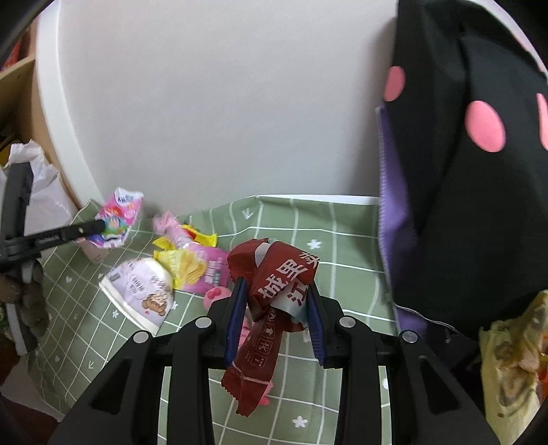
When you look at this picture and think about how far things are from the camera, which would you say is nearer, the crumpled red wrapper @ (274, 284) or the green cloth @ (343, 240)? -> crumpled red wrapper
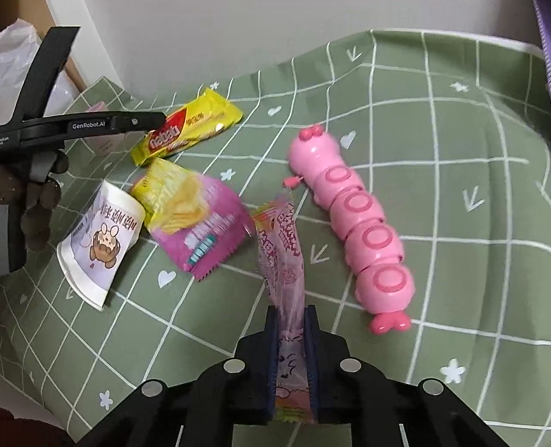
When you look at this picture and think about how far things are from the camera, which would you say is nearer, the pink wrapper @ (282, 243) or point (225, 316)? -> pink wrapper @ (282, 243)
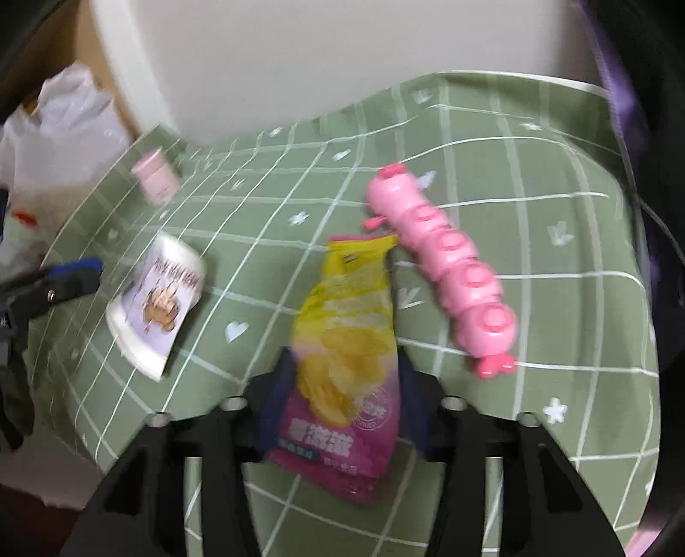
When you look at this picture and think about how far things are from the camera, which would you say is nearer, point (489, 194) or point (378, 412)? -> point (378, 412)
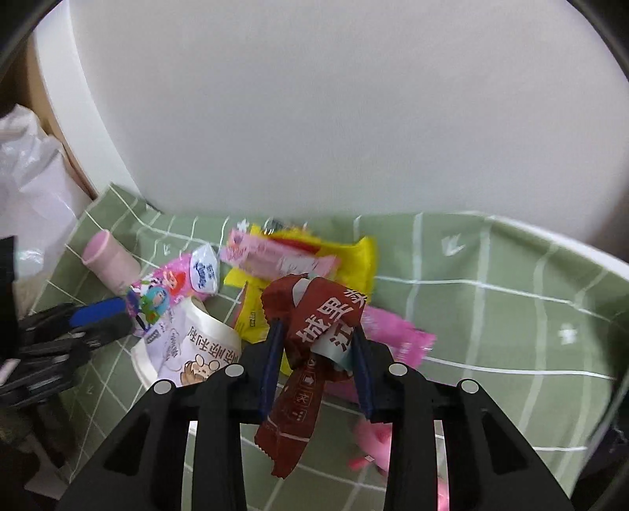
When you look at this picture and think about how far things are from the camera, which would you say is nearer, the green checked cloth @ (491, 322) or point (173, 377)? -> green checked cloth @ (491, 322)
